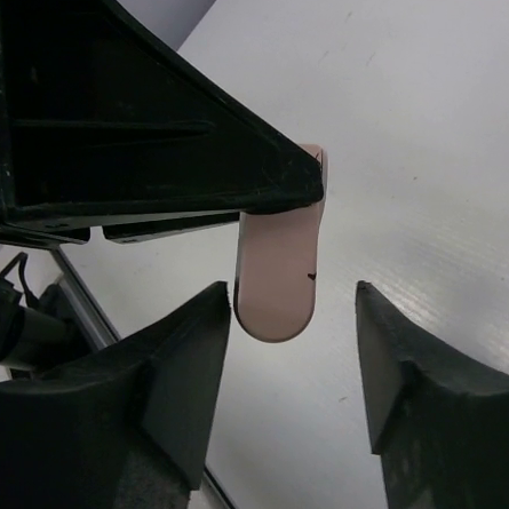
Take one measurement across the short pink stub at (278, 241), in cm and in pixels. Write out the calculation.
True size: about 2.2 cm
Edges: (241, 238), (317, 246)
Size in pixels = sqrt((317 - 241)^2 + (246 - 238)^2) = 76 px
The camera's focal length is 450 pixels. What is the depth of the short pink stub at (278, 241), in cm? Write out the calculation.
Distance = focal length * true size / size in pixels = 450 * 2.2 / 76 = 13.0 cm
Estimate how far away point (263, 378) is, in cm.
35.4
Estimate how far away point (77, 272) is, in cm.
56.8
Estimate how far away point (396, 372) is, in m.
0.081
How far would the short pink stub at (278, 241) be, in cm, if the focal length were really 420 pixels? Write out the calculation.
Distance = focal length * true size / size in pixels = 420 * 2.2 / 76 = 12.2 cm
